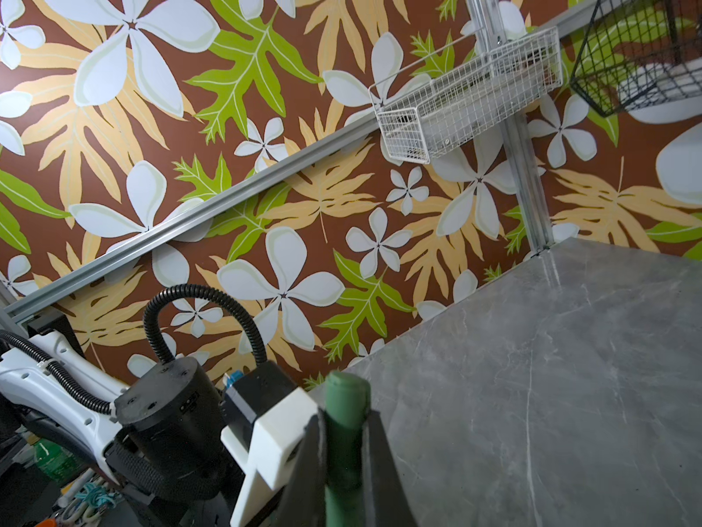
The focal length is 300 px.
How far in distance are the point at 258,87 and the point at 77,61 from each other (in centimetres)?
27.9

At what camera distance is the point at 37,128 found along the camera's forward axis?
45.5 centimetres

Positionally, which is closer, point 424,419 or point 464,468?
point 464,468

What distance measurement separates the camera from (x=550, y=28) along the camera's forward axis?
1.543ft

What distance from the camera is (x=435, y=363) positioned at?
54.3 cm

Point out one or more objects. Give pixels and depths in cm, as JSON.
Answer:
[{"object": "green cap", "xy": [346, 388], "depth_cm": 8.6}]

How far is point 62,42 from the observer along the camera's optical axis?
441mm

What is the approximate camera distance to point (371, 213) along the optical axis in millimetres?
640

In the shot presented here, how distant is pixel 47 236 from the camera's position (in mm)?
491

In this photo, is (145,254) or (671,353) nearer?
(671,353)

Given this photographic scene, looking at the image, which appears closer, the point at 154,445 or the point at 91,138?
the point at 154,445

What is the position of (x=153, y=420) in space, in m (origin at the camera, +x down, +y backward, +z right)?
(0.095, -0.185, -0.128)

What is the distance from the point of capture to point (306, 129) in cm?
56.6

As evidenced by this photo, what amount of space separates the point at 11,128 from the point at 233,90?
1.152 ft

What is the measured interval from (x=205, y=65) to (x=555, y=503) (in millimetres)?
739

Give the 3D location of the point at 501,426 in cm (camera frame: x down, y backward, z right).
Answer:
(19.9, -39.8, 19.5)

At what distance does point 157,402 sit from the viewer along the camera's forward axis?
193 millimetres

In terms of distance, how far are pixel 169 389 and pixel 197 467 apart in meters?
0.06
